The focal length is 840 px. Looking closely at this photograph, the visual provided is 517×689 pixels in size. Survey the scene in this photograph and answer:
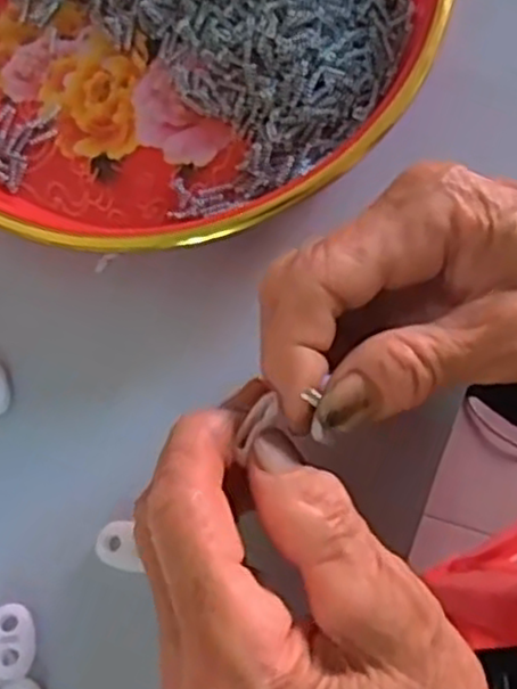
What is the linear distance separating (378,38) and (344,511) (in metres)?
0.18

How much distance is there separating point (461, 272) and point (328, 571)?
8.9cm

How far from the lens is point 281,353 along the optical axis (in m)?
0.22

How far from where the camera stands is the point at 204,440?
0.21 meters

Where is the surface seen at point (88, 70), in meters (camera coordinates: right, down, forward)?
(-0.066, -0.107, 0.327)

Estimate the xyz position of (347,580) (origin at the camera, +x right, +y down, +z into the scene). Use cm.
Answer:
(2.1, 5.5, 19.8)

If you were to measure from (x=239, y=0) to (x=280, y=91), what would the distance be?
4.4 cm

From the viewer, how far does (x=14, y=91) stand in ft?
1.08

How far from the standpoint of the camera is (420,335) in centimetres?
21.8

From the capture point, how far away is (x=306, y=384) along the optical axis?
0.22 meters

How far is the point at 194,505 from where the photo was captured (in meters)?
0.20

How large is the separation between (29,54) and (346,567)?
242 mm

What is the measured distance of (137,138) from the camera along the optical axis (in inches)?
12.49

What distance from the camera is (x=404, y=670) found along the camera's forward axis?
0.19 meters

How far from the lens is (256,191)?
30.0 cm

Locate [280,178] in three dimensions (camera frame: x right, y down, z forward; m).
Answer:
(0.008, -0.060, 0.297)
